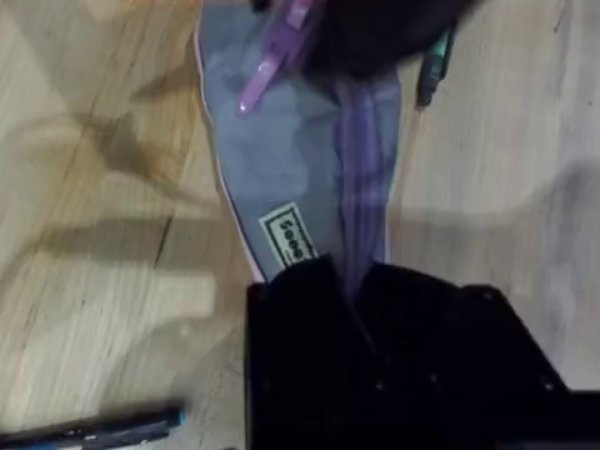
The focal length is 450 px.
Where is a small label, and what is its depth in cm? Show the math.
Position in the image: (290, 235)
Endpoints: (269, 243), (306, 227)
Apparent size = sqrt((306 - 269)^2 + (243 - 227)^2) = 40 px
Physical size ≈ 1.8 cm
Depth = focal length * physical size / apparent size = 450 * 1.8 / 40 = 20.2 cm
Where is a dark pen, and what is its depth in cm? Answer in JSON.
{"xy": [76, 430], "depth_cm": 24.8}
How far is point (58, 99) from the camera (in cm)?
27.7
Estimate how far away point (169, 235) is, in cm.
26.9
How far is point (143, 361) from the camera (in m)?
0.258
